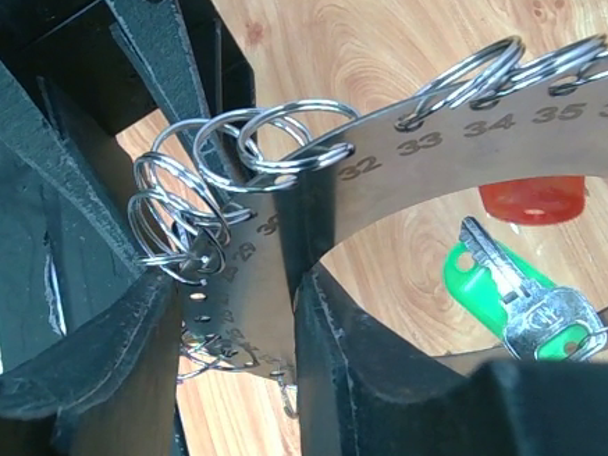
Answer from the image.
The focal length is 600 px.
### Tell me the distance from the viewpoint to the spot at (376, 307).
Around 33.4 cm.

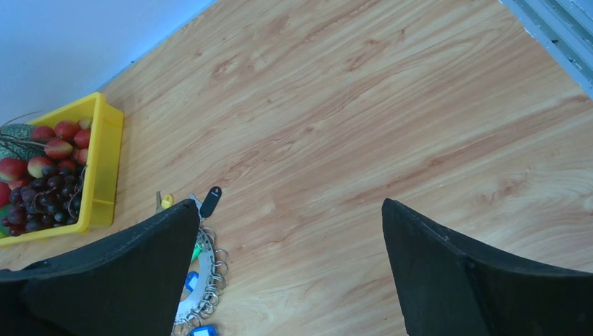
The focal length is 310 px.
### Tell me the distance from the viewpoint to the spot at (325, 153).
Around 39.9 cm.

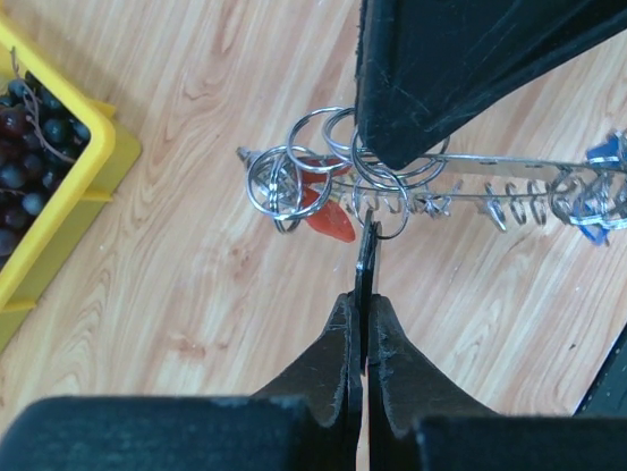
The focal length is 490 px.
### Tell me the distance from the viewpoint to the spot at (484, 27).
Around 8.3 cm.

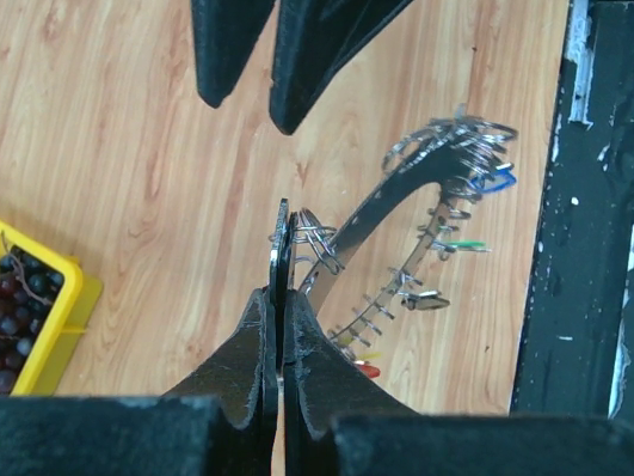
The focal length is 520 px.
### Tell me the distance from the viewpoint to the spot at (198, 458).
Around 3.2 cm.

